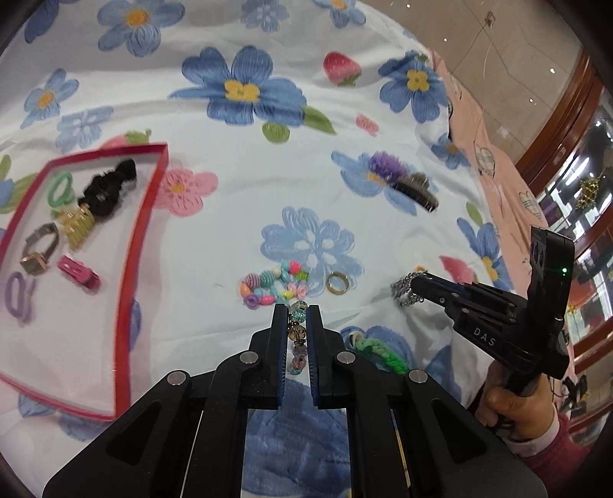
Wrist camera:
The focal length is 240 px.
[INFO] the surface at (x=218, y=128) distance from lens (cm): 31.1
[INFO] est. distance the surface at (x=254, y=232) to the surface at (x=287, y=206) (cm): 5.7
[INFO] the surface at (x=323, y=313) distance from lens (cm): 20.3
[INFO] how much farther the surface at (x=238, y=72) is than the surface at (x=287, y=206) (cm): 11.9
[INFO] sensor-to-surface at (x=164, y=189) distance (cm): 23.0
[INFO] point-to-point distance the surface at (x=238, y=72)–the surface at (x=218, y=128) (cm): 20.8
[INFO] the surface at (x=149, y=190) z distance from camera (cm): 19.7
[INFO] distance camera to the surface at (x=254, y=232) (cm): 23.4
